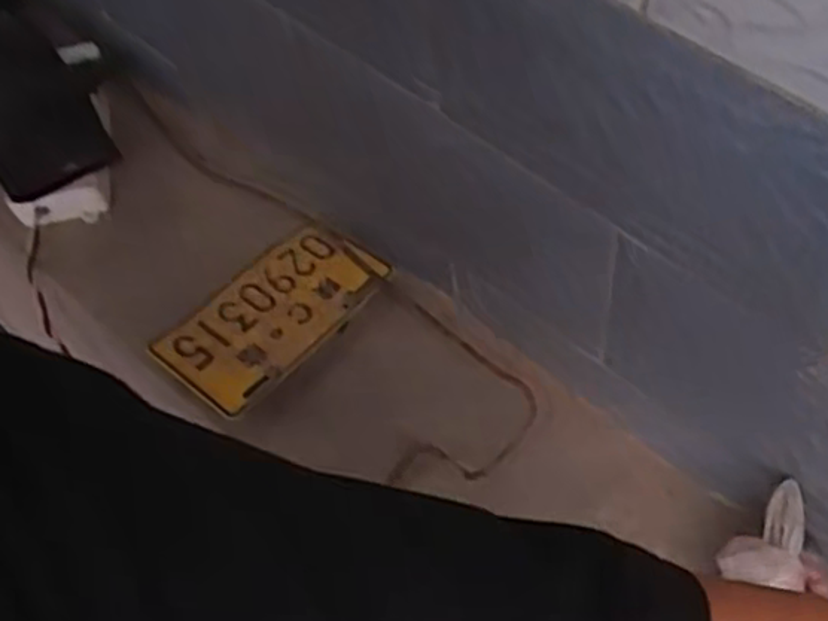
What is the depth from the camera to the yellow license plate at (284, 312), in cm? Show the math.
Opposite edges: (187, 387), (360, 248)
Actual span across the line of sight ~ 17.6 cm
Span in pixels = sqrt((360 - 187)**2 + (387 - 248)**2) = 222 px
Focal length ~ 960 px
Distance = focal length * actual span / span in pixels = 960 * 17.6 / 222 = 76.1 cm
